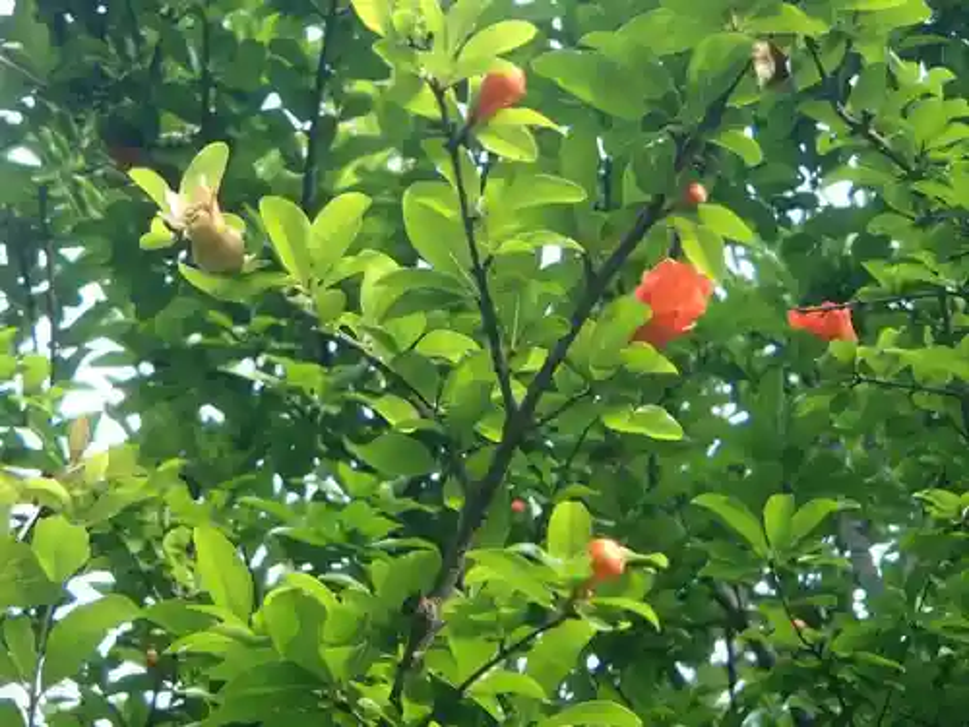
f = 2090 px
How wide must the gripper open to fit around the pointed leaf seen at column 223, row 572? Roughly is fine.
2 cm
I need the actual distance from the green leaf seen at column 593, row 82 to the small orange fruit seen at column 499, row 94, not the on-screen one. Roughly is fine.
6 cm
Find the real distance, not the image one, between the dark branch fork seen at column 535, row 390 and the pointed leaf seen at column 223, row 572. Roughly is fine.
18 cm
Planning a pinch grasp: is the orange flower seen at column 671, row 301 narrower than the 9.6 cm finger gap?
yes
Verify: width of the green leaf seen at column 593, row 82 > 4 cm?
no
